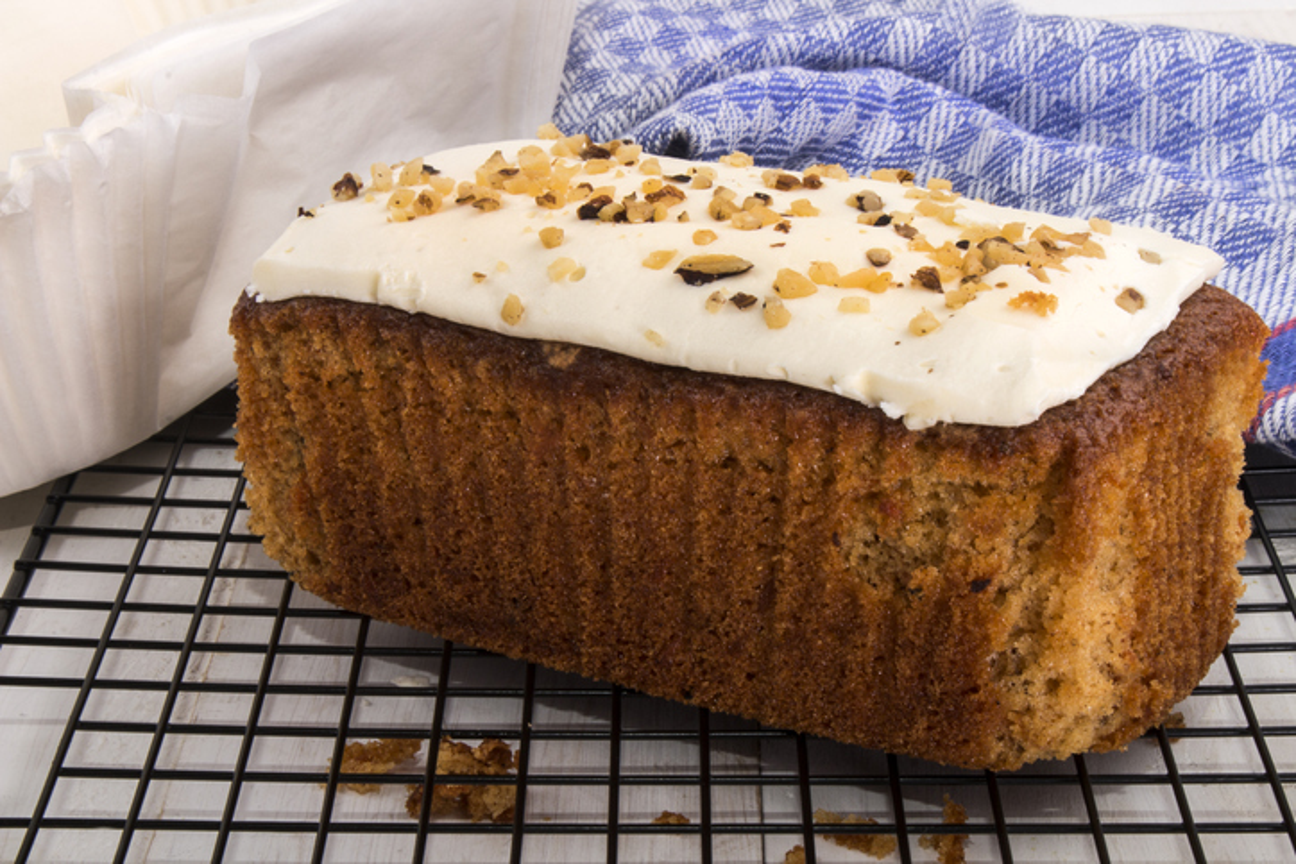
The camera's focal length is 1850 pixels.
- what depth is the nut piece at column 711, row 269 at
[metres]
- Roughly 0.351 metres
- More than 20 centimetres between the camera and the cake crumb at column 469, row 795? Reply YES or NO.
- YES
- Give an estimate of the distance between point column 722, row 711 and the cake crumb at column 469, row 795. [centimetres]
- Roughly 5.4 centimetres
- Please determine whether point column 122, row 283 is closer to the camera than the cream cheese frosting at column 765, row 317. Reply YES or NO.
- NO
